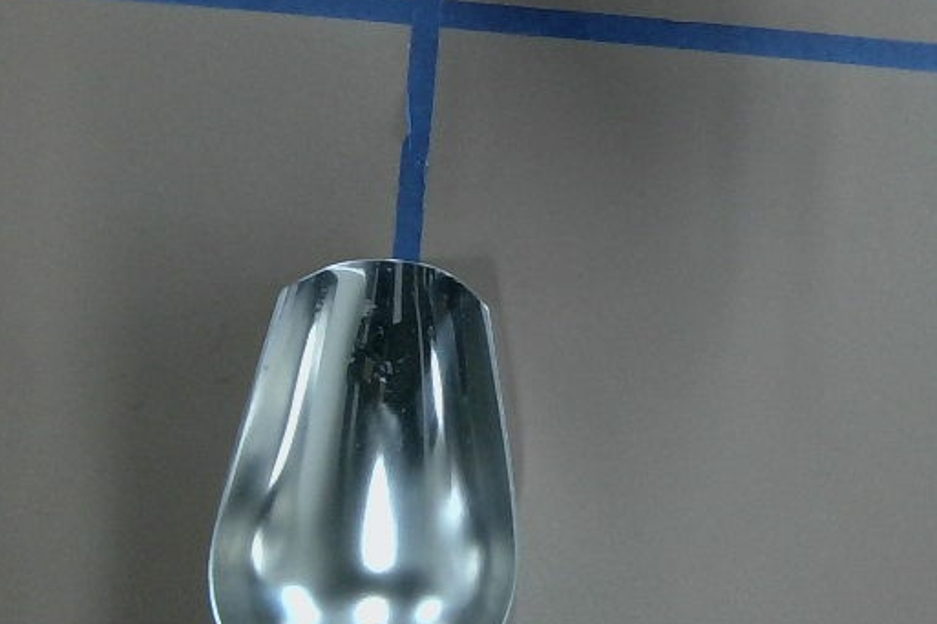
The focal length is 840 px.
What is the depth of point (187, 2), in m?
0.299
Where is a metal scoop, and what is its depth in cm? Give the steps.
Position in the image: (364, 553)
Edge pixels: (223, 496), (512, 496)
Size in pixels = 512 - 223 = 289 px
Actual size ≈ 9.5 cm
Depth = focal length * actual size / size in pixels = 840 * 9.5 / 289 = 27.6 cm
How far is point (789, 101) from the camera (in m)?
0.303
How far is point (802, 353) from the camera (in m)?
0.307
